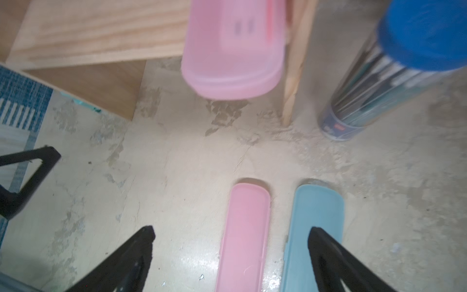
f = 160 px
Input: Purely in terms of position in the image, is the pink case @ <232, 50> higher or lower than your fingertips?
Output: Higher
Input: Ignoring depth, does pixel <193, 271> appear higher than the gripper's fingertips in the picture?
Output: No
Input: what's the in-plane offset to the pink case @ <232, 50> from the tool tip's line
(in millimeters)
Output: Right: 0 millimetres / up: 91 millimetres
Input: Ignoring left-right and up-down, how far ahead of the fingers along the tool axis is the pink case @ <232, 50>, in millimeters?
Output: ~68 millimetres
